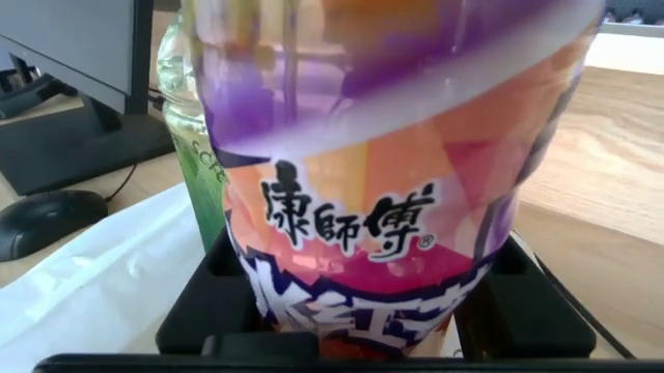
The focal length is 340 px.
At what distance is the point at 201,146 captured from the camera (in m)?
0.11

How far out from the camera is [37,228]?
265mm

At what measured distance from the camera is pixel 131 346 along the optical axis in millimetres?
171

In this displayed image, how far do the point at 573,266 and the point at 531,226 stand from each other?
47mm

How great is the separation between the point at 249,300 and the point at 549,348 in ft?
0.20

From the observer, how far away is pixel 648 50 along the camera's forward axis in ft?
0.71

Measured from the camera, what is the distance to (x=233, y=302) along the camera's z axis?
74 millimetres

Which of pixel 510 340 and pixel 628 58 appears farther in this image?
pixel 628 58

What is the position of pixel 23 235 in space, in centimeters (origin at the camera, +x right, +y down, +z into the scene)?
(-23.6, 3.8, 25.8)

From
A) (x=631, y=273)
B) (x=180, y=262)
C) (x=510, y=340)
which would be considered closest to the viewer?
(x=510, y=340)

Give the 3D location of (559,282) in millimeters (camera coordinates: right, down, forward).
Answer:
(169, 70, 244)

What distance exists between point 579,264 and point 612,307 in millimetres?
37

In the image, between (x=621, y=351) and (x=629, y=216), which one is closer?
(x=621, y=351)

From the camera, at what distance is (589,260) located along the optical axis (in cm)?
25.9

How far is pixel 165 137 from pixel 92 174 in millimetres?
86

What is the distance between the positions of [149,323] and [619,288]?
30.9 centimetres

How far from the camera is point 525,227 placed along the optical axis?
0.29 meters

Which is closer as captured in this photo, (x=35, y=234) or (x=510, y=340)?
(x=510, y=340)

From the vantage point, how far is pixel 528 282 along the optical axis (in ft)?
0.26

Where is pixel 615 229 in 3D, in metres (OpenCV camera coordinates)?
(0.246, 0.036, 0.285)

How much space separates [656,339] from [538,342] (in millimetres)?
226

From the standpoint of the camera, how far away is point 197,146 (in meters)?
0.11

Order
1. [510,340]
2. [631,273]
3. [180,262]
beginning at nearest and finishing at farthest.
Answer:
[510,340], [180,262], [631,273]
